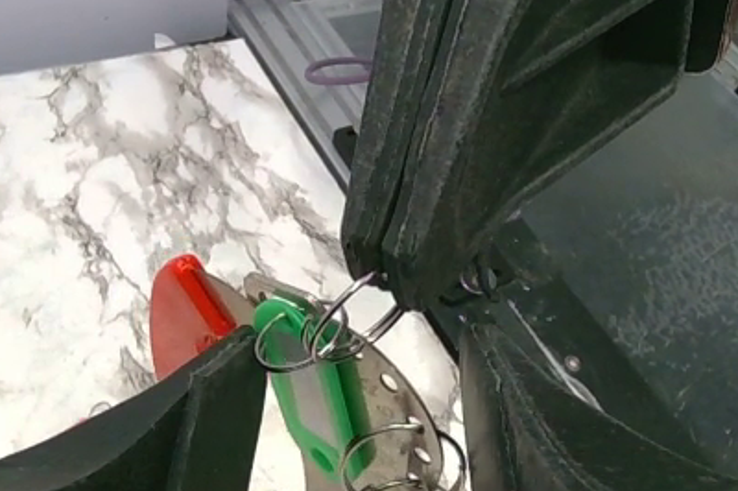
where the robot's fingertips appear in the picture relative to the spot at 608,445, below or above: above
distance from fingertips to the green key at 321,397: 0.8 in
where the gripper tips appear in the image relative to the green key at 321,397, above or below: above
